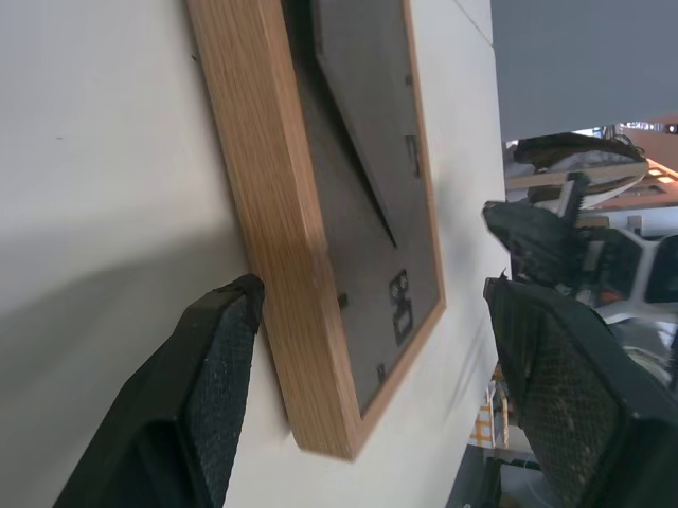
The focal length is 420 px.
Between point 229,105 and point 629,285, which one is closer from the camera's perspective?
point 229,105

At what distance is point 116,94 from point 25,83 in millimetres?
18

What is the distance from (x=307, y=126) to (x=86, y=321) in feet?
0.23

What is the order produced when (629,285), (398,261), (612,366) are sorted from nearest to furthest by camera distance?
(612,366) < (398,261) < (629,285)

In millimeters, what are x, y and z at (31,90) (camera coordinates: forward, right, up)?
(78, -58, 31)

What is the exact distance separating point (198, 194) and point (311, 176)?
0.03 metres

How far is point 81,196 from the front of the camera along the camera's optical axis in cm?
8.5

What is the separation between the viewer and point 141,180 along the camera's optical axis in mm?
97

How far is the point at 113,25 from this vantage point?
0.303ft

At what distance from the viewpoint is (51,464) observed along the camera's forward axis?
7.9 cm

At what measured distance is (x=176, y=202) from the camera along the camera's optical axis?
0.345 feet

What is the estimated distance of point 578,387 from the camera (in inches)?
2.57

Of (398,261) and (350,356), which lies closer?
(350,356)

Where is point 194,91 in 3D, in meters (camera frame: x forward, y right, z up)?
(0.111, -0.038, 0.044)

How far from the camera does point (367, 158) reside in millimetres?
138

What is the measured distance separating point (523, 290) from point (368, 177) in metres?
0.07

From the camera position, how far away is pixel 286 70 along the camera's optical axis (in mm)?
103

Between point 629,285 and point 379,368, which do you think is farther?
point 629,285

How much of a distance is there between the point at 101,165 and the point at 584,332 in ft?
0.33

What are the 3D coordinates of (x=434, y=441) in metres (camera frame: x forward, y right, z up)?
(0.299, 0.070, -0.135)

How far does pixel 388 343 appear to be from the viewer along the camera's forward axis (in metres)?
0.16

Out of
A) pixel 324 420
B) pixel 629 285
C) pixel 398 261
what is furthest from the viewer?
pixel 629 285

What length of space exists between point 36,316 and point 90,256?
1.5 centimetres
